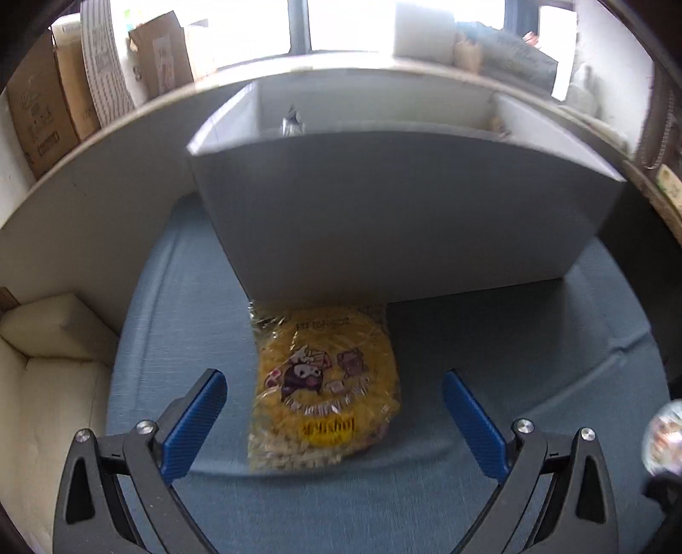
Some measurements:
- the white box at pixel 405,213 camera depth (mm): 116
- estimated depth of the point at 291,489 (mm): 112
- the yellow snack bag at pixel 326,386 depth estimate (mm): 128
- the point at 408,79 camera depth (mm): 205
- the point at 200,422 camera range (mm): 79
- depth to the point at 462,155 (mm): 91
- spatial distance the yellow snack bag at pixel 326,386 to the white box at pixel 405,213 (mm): 93
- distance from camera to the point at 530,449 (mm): 51
